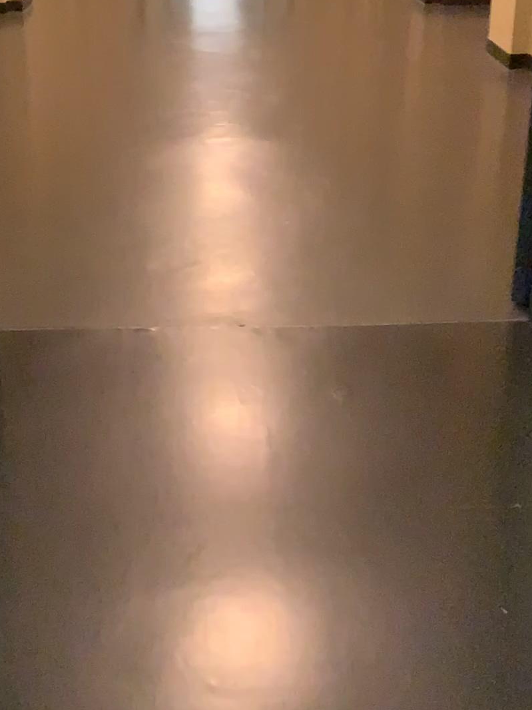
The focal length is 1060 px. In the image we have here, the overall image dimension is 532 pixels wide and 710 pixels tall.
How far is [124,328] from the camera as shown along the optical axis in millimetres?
3218

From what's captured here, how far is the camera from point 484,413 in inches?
109

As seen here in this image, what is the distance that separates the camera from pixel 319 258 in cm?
372

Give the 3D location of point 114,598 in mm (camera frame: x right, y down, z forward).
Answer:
(-300, 477, 2134)

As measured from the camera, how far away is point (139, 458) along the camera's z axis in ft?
8.44

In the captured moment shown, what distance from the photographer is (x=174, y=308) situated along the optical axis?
3345 millimetres

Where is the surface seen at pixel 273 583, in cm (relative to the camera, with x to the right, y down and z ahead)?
(2, 45, 218)

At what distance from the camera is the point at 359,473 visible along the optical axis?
8.29ft

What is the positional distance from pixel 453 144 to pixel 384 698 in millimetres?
3448

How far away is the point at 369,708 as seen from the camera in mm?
1893

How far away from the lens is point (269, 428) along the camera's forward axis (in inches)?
106

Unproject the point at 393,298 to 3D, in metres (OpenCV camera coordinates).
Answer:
(0.41, -0.18, 3.42)

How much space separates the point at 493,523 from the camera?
2.36 metres
